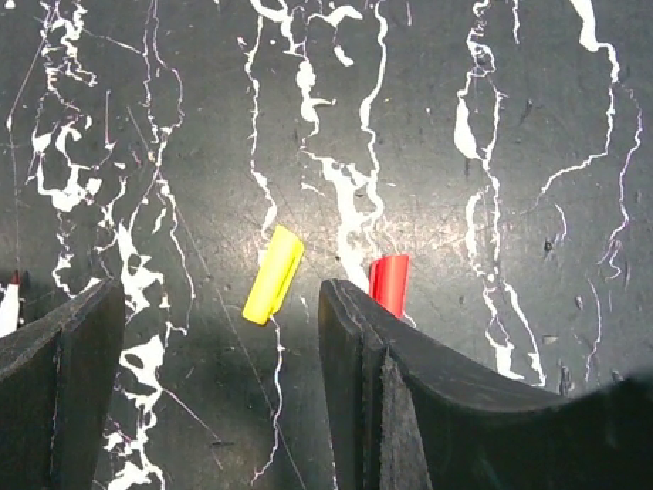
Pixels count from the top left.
Would sliding the red cap at (x=389, y=270) a little leftward in the image bring it nearer to the yellow cap at (x=286, y=249)?
a. no b. yes

b

From the camera's view, if a tape measure were pulled out from the gripper to reach the red cap at (x=389, y=270), which way would it extend, right or left?
a. right b. left

a

